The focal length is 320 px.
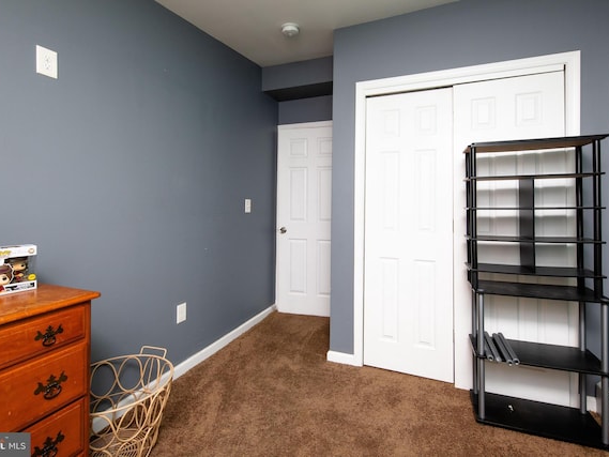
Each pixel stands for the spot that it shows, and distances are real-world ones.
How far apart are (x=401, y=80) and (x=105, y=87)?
187 cm

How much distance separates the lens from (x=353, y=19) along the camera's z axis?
230cm

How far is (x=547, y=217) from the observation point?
1.92 meters

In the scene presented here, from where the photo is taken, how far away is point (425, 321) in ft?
7.27

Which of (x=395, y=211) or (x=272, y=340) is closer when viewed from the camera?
(x=395, y=211)

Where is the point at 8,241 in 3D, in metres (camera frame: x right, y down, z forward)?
(-1.26, 0.05, 1.31)

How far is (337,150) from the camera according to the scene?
2443 mm

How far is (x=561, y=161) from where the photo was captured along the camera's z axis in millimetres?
1903

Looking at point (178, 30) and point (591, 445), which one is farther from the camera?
point (178, 30)

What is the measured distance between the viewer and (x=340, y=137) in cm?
243

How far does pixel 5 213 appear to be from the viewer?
51.4 inches

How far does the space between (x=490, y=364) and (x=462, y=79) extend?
6.05 ft

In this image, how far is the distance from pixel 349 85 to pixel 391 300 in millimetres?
1640

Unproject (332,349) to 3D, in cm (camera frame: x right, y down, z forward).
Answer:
(21, 94, 246)

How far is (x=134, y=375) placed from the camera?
1.88 m

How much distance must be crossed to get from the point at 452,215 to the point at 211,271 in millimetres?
1864

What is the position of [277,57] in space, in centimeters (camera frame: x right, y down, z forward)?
(-25, -161, 296)

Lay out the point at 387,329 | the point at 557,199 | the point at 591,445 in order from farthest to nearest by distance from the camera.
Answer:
the point at 387,329 > the point at 557,199 > the point at 591,445

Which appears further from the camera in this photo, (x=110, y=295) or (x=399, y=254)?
(x=399, y=254)

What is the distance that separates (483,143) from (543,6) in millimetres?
979

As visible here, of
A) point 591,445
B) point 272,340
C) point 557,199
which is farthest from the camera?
point 272,340

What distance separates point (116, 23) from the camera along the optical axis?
5.78 ft

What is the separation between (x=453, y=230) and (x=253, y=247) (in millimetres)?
1853
